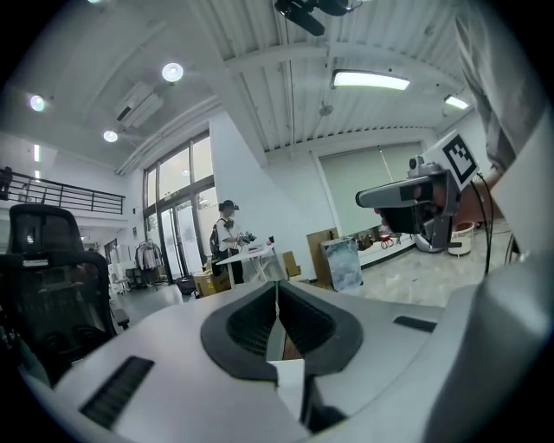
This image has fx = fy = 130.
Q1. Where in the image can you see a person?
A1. <229, 238>

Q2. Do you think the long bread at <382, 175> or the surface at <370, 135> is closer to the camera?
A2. No long bread in view

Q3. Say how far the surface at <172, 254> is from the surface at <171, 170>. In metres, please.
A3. 2.67

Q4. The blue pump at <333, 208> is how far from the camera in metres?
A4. Not visible

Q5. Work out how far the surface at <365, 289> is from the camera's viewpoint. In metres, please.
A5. 1.62

